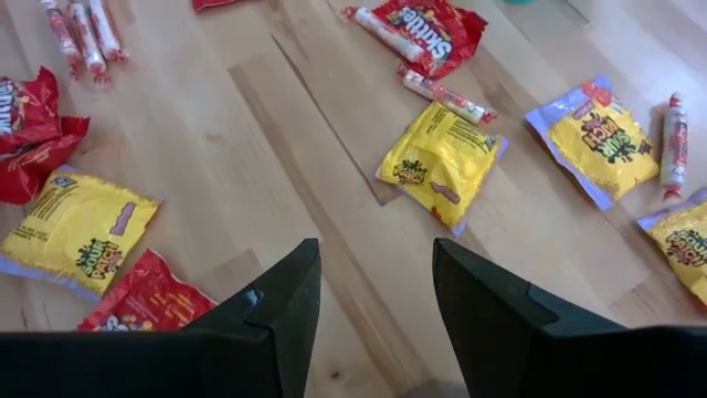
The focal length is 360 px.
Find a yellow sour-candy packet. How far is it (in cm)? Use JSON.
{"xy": [440, 160], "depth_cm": 23.3}
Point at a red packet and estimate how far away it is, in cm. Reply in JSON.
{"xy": [150, 303], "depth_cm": 21.6}
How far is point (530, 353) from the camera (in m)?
0.062
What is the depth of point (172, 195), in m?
0.246
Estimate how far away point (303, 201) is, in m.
0.244
